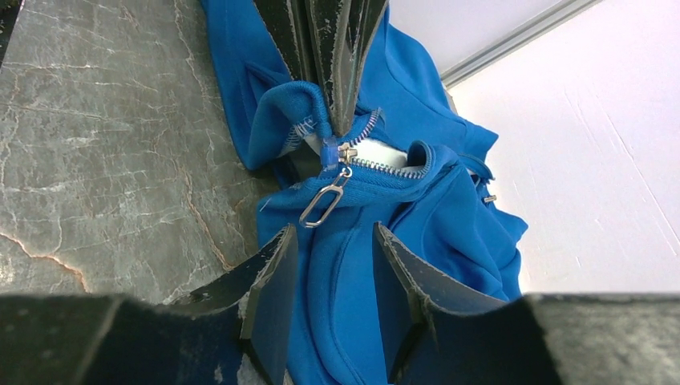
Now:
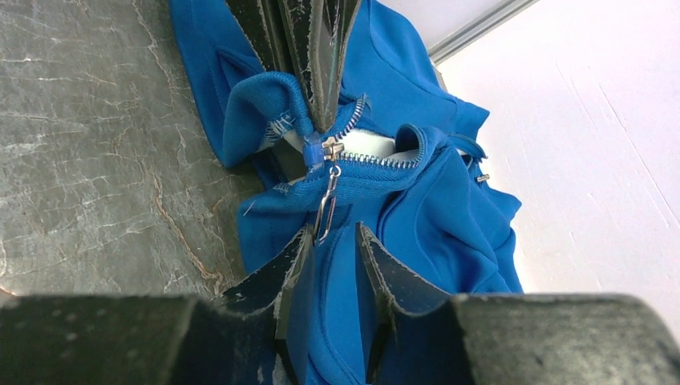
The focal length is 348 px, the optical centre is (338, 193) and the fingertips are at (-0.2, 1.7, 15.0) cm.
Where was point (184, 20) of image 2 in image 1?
[218, 37]
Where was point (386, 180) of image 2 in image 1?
[393, 187]
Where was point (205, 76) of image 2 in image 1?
[234, 88]
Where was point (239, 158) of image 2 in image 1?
[261, 162]
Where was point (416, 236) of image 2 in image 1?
[422, 248]
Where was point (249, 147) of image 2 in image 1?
[272, 151]
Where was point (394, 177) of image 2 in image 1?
[400, 185]
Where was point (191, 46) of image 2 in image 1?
[223, 60]
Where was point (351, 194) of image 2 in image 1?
[360, 197]
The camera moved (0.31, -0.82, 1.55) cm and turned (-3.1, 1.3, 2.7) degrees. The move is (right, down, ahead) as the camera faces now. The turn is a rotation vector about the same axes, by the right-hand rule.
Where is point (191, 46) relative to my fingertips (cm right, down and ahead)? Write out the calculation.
Same point in image 1: (223, 60)
Lens distortion: small
Without the rotation = (223, 60) rotated by (3.1, -1.3, -2.7) degrees = (205, 43)
Parallax in x = 205 - 191 = 14 px
Pixels from centre = 205 - 338 = -133 px
Depth = (focal length * move right - pixels from centre * move ahead) / parallax = (348 * 0.31 - (-133) * 1.55) / 14 = (107.88 - (-206.15)) / 14 = 314.03 / 14 = 22.4 cm
Right of the camera ≈ -9.6 cm
Down from the camera ≈ -9.6 cm
Offset = (right, down, depth) - fingertips = (-9.6, -9.6, 22.4) - (-0.2, 1.7, 15.0) = (-9.4, -11.3, 7.4) cm
Between the fingers? no
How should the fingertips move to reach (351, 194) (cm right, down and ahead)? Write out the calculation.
Same point in image 1: (360, 197)
Lens distortion: small
Without the rotation = (360, 197) rotated by (3.1, -1.3, -2.7) degrees = (352, 177)
Parallax in y = 177 - 194 = -17 px
Pixels from centre = 177 - 193 = -16 px
Depth = (focal length * move down - pixels from centre * move ahead) / parallax = (348 * (-0.82) - (-16) * 1.55) / (-17) = (-285.36 - (-24.8)) / (-17) = -260.56 / (-17) = 15.3 cm
Right of the camera = (x - centre x) * depth / focal length = (351 - 338) * 15.3 / 348 = 0.6 cm
Down from the camera = (y - centre y) * depth / focal length = (194 - 193) * 15.3 / 348 = 0.0 cm
Offset = (right, down, depth) - fingertips = (0.6, 0.0, 15.3) - (-0.2, 1.7, 15.0) = (0.8, -1.7, 0.3) cm
Between the fingers? maybe
